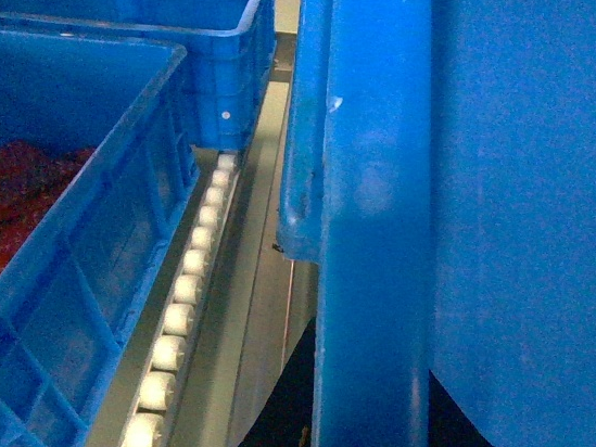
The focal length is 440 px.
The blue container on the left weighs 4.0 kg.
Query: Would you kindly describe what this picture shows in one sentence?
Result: A close view shows scuffed blue bins with a row of small pale wheels running between them, and something reddish-brown lies inside the bin on the left.
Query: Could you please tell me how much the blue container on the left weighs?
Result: The blue container on the left weighs 4.0 kg.
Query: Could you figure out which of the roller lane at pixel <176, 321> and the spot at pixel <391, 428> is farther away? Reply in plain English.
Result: the roller lane at pixel <176, 321>
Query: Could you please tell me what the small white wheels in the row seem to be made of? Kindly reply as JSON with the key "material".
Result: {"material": "plastic"}
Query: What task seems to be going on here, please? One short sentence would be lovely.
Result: Containers seem to be being handled or moved on a rack.
